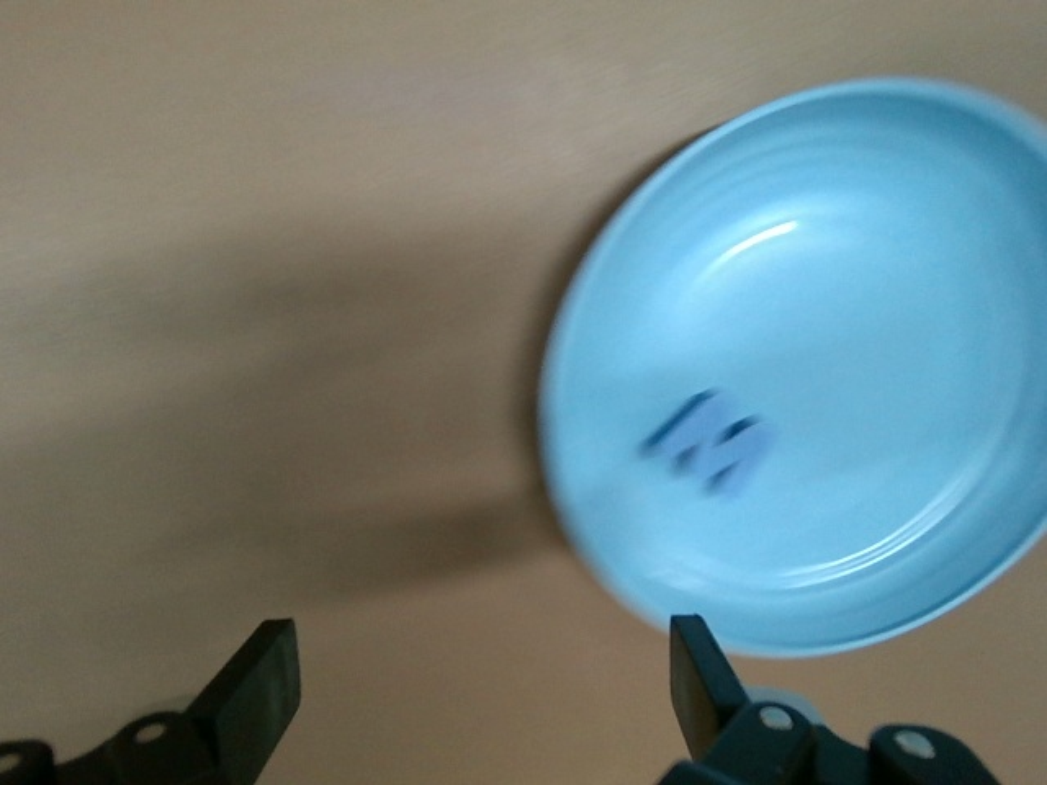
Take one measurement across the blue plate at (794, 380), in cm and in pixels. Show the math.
True span ≈ 19.4 cm
Edge pixels: (793, 95), (793, 654)
Span in pixels = 654 - 95 = 559 px
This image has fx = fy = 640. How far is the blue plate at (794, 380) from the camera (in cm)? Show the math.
Depth = focal length · true span / span in pixels = 640 · 19.4 / 559 = 22.2 cm
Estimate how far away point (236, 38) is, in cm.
18.7
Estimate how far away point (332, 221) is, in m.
0.204
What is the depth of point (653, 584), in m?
0.233
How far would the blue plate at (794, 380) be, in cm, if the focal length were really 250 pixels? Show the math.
Depth = focal length · true span / span in pixels = 250 · 19.4 / 559 = 8.7 cm
